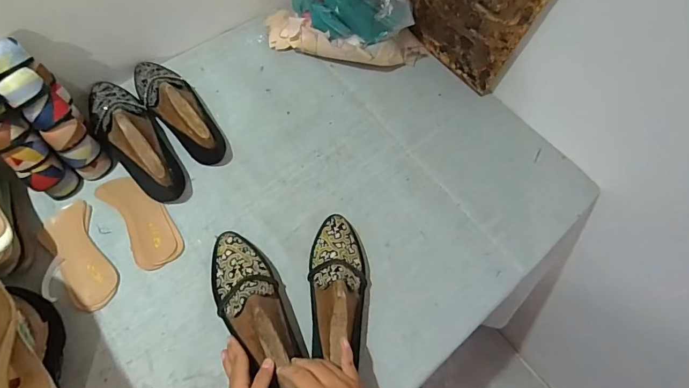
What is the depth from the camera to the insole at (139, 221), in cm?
61.2
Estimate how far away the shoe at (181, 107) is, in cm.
67.6
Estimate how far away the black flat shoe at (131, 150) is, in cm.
63.8
